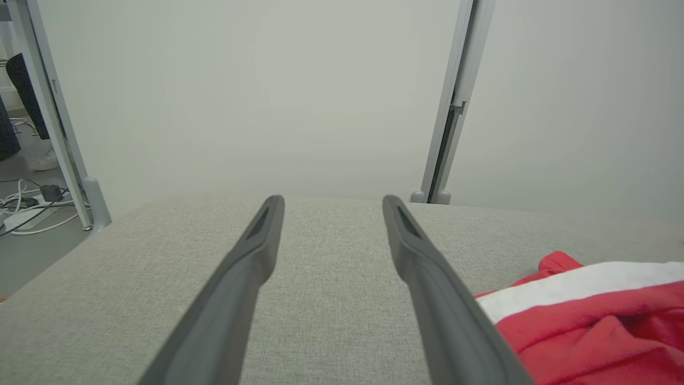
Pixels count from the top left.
the spot at pixel (x=382, y=60) camera depth = 26.0 inches
camera range to the spot at pixel (x=458, y=124) = 29.2 inches
the spot at pixel (x=474, y=126) distance from lens = 29.1 inches
depth diff the spot at pixel (x=628, y=238) - the spot at pixel (x=582, y=258) = 2.3 inches
closest between the spot at pixel (x=194, y=348) and the spot at pixel (x=184, y=139) = the spot at pixel (x=194, y=348)
